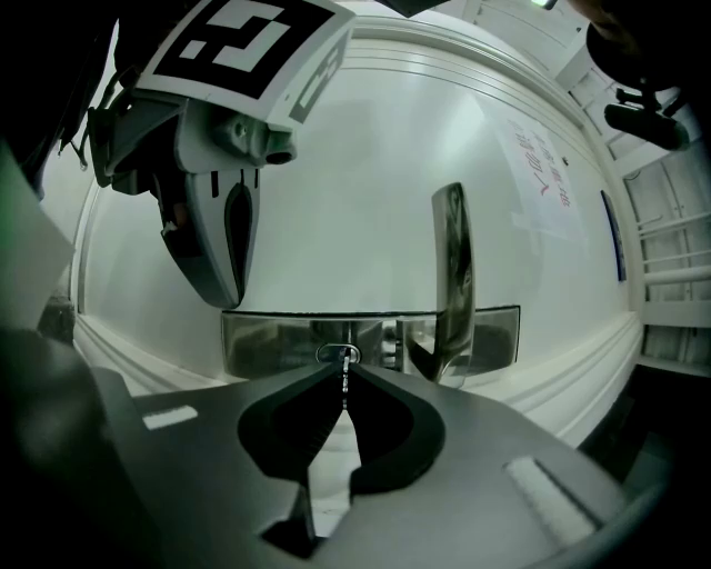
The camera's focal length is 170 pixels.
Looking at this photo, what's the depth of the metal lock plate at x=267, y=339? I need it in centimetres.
14.2 cm
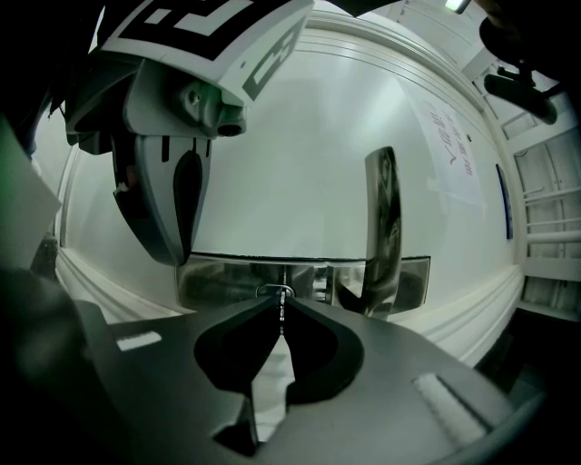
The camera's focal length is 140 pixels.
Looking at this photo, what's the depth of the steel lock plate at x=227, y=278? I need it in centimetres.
13.2 cm
